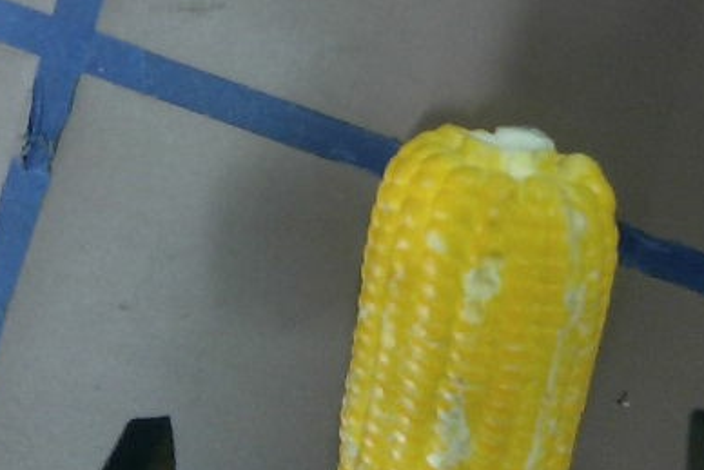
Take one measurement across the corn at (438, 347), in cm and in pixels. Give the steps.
True size ≈ 5.0 cm
Endpoints: (354, 336), (594, 370)
Size in pixels = √((594 - 354)² + (370 - 336)²) = 242 px
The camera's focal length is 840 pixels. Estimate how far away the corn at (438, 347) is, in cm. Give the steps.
Distance = focal length × true size / size in pixels = 840 × 5.0 / 242 = 17.4 cm
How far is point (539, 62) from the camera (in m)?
0.196
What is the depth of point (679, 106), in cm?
19.7
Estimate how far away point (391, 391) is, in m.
0.167
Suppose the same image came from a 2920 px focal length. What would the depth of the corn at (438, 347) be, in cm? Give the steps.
Distance = focal length × true size / size in pixels = 2920 × 5.0 / 242 = 60.3 cm
